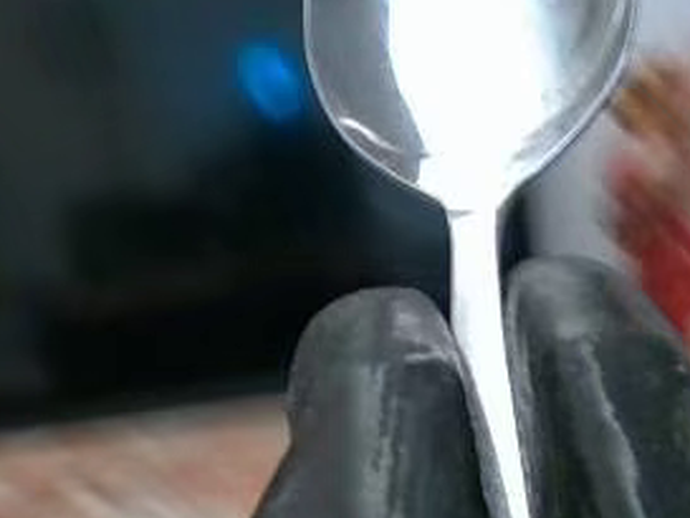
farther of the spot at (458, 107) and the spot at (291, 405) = the spot at (458, 107)
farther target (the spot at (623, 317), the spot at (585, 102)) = the spot at (585, 102)
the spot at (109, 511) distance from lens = 0.816 m
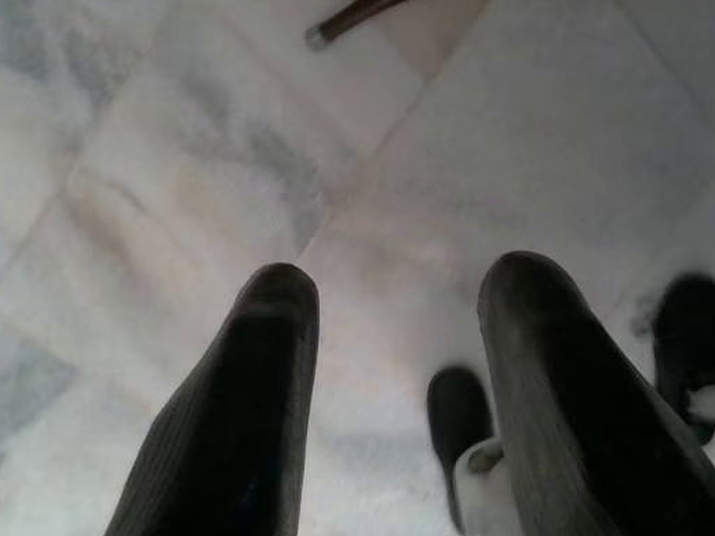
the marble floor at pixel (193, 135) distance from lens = 0.655 m
